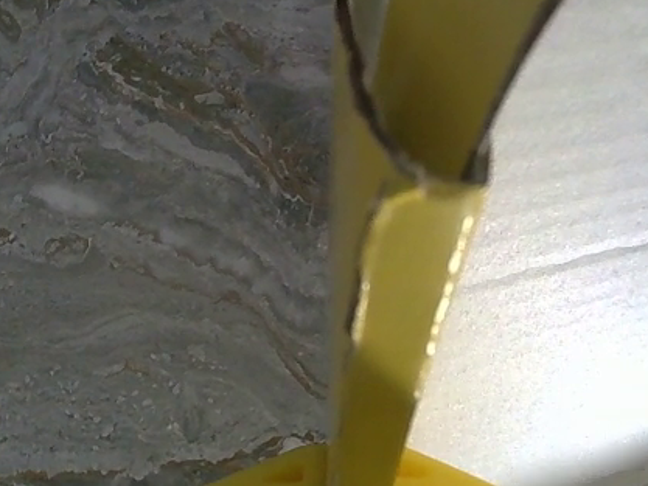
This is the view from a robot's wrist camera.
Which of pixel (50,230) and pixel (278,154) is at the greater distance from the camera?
Pixel (278,154).

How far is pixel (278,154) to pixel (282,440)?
160 millimetres.

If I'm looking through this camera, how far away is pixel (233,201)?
343 millimetres.

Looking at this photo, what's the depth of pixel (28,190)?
311 millimetres.

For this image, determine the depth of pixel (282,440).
324 millimetres.

